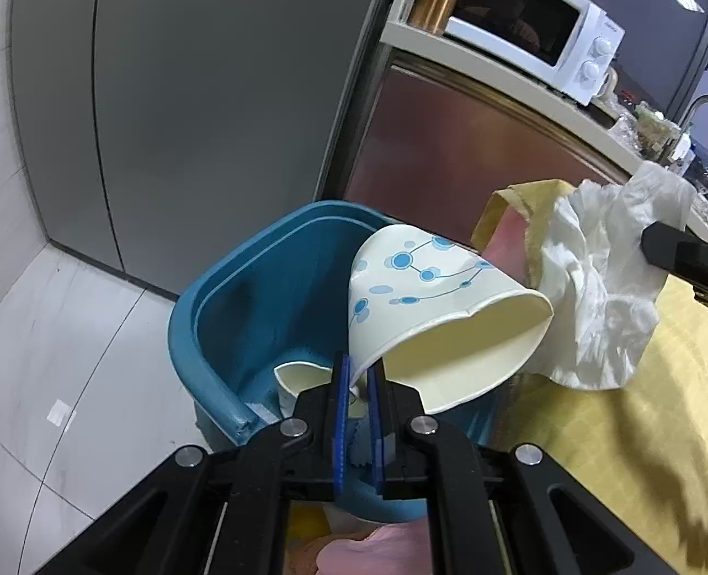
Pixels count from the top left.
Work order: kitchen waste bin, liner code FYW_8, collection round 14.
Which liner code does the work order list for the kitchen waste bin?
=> FYW_8
What depth would a depth sensor at the camera report for the spot at pixel (406,503)?
=> roughly 13.4 centimetres
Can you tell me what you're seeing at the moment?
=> Your black gripper is holding a patterned paper cup over an open blue bin, with a crumpled white tissue to the right and a microwave on a counter behind.
camera to the spot at (219,72) longer than camera to the open blue trash bin at (219,315)? (Y/N)
=> Y
Roughly how far is the microwave at (523,22) from the spot at (219,72) in the actual scene?
=> roughly 62.0 centimetres
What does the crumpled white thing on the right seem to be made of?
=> Thin tissue or paper
For this image, determine the depth of the microwave at (523,22).
=> roughly 49.1 centimetres
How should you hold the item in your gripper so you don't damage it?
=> Grip it lightly, because its thin walls crush easily.
